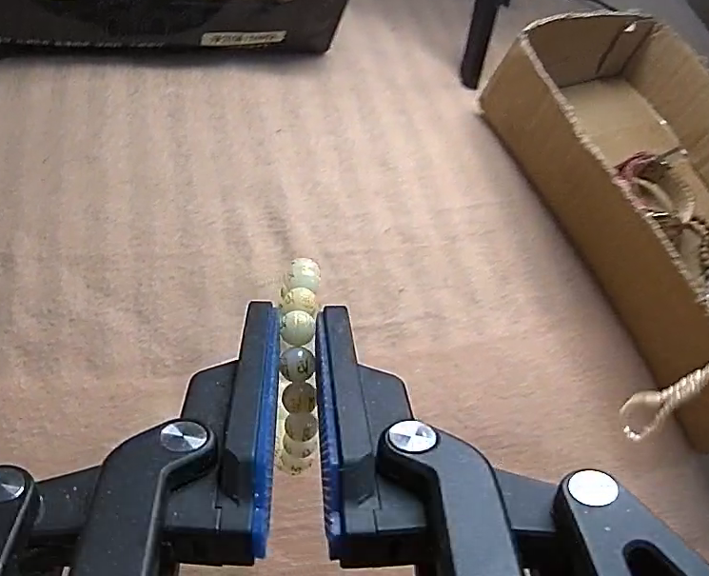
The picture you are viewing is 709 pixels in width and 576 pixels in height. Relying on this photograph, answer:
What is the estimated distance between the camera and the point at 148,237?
252mm

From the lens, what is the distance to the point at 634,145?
36.5 centimetres

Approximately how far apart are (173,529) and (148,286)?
0.610 feet

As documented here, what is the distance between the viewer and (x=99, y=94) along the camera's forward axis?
278 millimetres

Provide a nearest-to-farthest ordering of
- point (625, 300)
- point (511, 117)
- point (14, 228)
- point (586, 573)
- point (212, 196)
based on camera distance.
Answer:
point (586, 573)
point (14, 228)
point (212, 196)
point (625, 300)
point (511, 117)

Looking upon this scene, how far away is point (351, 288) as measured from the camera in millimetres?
270

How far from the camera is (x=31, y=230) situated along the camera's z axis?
236 mm

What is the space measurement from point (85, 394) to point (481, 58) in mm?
304

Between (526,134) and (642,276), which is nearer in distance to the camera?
(642,276)

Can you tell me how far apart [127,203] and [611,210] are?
236mm

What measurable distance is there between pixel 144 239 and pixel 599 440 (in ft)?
0.78

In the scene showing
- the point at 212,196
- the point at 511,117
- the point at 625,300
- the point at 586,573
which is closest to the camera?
the point at 586,573

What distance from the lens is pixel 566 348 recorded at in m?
0.29

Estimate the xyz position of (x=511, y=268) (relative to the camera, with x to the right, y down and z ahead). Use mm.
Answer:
(82, -9, 300)

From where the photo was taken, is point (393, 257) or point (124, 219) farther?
point (393, 257)

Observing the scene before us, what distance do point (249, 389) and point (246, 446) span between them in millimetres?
14

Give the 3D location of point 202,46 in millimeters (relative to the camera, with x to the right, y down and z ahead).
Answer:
(-84, -132, 296)

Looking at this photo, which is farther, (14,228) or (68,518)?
(14,228)

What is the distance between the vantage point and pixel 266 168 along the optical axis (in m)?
0.29

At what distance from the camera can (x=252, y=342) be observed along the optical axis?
0.11 m

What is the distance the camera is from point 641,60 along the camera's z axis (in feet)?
1.27

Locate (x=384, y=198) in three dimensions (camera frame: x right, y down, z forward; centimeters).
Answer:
(1.5, -4.6, 29.8)

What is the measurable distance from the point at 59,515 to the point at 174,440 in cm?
2.1
